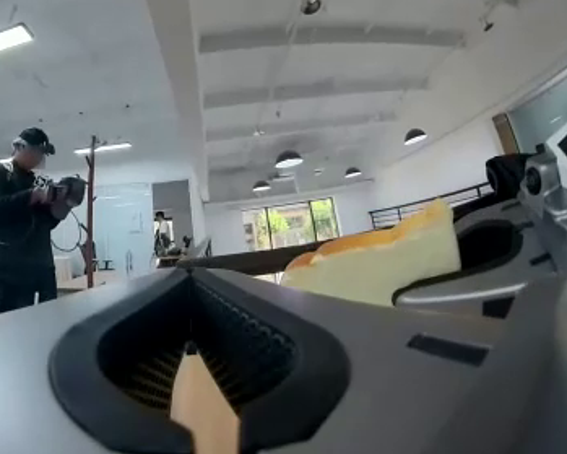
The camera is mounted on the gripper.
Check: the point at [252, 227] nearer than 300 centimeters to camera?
no
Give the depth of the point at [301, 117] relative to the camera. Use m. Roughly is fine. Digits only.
5.92
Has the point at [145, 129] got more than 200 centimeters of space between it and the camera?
yes
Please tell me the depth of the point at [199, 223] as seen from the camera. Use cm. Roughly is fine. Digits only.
549
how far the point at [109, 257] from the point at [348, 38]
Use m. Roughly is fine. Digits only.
6.36
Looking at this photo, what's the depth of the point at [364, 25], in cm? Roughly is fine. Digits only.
330
